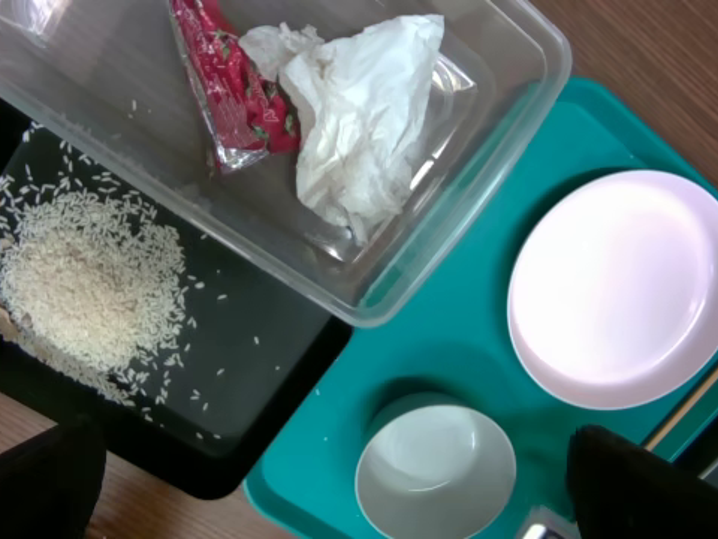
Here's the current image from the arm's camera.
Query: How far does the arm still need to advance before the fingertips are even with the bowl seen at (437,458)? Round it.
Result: approx. 22 centimetres
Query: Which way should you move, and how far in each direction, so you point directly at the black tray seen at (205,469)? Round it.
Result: 11 centimetres left and 24 centimetres down
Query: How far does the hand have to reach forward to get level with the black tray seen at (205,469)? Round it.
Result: approx. 21 centimetres
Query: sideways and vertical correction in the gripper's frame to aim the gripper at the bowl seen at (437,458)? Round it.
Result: 8 centimetres right and 25 centimetres down
